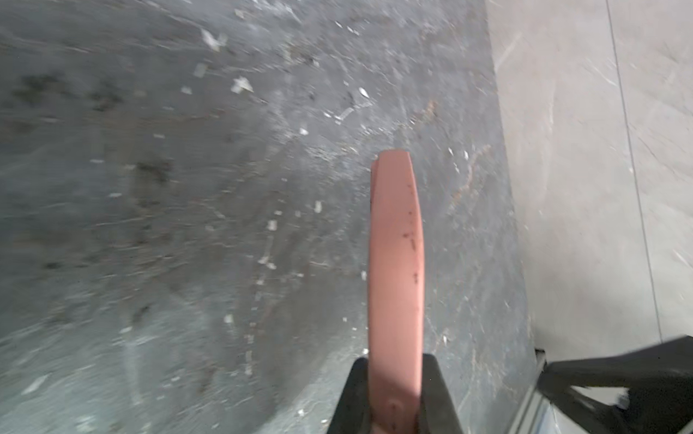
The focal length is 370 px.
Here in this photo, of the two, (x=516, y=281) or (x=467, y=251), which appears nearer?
(x=467, y=251)

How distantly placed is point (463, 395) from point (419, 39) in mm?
344

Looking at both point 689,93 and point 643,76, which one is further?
point 643,76

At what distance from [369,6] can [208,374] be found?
0.902 feet

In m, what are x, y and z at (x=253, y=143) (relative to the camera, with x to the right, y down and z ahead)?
(-0.049, -0.039, 0.205)

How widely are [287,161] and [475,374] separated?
31.6cm

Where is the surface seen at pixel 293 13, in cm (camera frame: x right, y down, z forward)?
(-3.4, -12.4, 23.2)

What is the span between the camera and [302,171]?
9.06 inches

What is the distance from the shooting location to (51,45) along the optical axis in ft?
0.467

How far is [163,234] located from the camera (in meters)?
0.168

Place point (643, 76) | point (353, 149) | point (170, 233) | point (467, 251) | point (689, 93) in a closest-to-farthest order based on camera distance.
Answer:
1. point (170, 233)
2. point (353, 149)
3. point (467, 251)
4. point (689, 93)
5. point (643, 76)

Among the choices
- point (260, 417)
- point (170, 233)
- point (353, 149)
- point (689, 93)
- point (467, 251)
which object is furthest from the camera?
point (689, 93)

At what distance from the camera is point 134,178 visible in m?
0.161

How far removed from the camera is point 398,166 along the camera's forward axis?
0.082m

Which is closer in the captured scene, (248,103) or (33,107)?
(33,107)

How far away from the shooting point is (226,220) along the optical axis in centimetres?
19.1

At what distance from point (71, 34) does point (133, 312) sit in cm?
10.1

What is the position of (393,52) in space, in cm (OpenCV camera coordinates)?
(4.5, -14.3, 32.4)

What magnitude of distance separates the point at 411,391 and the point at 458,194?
36.0 cm

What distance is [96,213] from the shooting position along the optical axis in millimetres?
151

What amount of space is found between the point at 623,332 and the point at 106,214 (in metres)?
0.688

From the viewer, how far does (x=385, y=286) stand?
71 mm

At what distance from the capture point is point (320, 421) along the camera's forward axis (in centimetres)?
22.9
